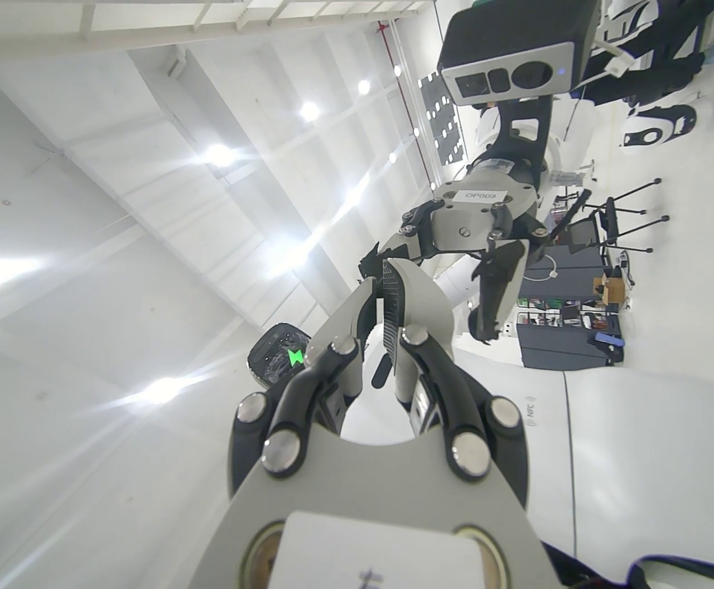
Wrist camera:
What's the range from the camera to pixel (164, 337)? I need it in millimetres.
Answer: 4013 mm
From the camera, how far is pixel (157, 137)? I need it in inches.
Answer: 148.8 in
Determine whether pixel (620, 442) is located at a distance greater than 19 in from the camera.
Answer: No
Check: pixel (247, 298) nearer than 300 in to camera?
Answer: Yes
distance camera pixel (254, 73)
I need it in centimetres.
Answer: 437.2 cm
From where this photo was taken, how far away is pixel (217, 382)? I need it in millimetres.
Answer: 4490 mm
